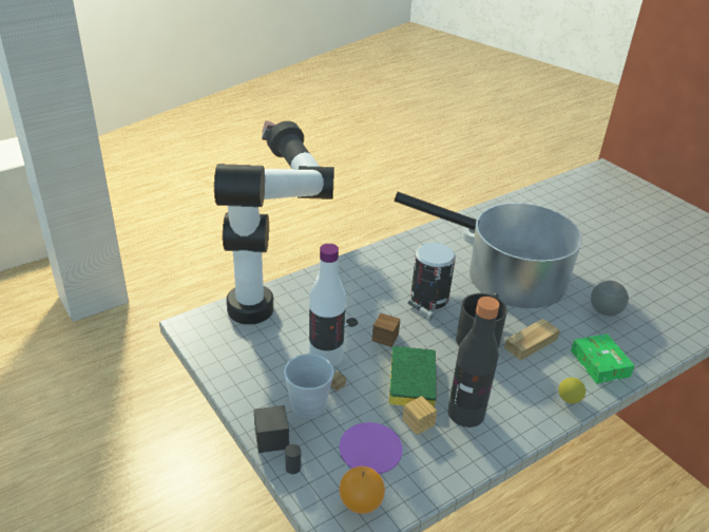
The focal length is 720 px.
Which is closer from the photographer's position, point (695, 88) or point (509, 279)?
point (509, 279)

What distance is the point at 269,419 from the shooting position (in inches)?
42.51

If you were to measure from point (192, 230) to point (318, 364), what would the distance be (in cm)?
178.5

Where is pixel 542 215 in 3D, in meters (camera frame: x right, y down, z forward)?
(0.382, -0.102, 1.481)

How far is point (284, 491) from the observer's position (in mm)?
1036

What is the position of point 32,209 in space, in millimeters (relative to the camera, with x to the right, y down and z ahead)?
(-1138, -199, 2498)

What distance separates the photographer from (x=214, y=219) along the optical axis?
9.473 feet

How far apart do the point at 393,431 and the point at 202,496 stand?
0.92 metres

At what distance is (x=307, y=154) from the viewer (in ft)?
4.93

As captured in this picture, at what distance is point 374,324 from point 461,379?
0.752 feet

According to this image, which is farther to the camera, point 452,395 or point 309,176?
point 309,176

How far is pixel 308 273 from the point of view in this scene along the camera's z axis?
1.45 meters

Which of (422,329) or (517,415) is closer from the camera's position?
(517,415)

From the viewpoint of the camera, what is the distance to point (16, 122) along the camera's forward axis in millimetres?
2014

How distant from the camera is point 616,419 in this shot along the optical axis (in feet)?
7.01

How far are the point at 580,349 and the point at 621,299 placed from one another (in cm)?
14.9

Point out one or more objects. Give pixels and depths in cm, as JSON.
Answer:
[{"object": "block", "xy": [532, 339], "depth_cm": 129.1}, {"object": "cylinder", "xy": [292, 458], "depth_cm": 103.9}, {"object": "pot", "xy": [520, 240], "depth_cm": 152.9}, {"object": "ball", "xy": [609, 298], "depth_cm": 134.6}]

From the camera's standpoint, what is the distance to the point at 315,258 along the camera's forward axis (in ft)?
8.88
